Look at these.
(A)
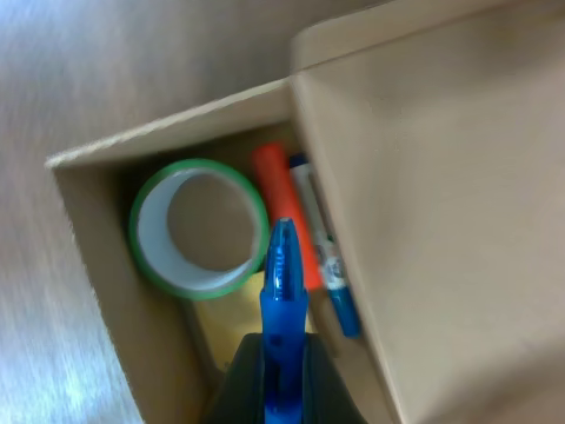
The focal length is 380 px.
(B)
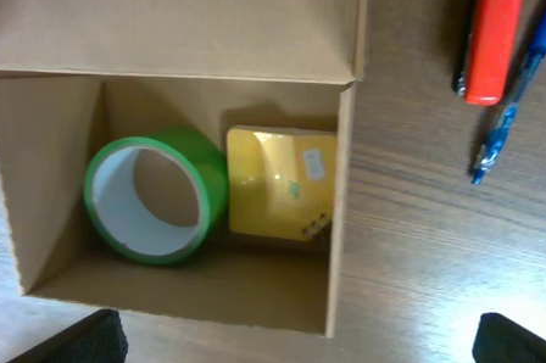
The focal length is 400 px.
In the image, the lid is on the left.
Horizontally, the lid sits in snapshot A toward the right.
